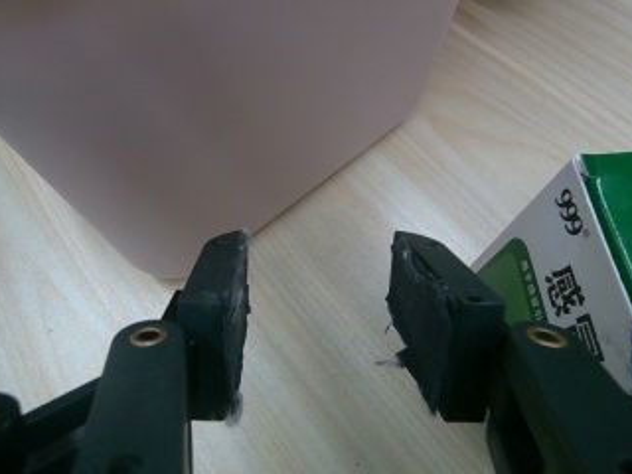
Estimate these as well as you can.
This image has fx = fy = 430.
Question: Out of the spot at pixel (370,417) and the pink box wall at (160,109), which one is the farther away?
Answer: spot at pixel (370,417)

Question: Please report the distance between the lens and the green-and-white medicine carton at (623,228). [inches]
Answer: 3.7

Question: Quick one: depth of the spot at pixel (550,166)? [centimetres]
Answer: 19.2

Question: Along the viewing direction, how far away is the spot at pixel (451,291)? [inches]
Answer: 3.0

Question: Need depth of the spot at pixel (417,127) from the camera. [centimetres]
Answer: 19.9

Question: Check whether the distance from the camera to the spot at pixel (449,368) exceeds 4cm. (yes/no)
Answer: Yes.

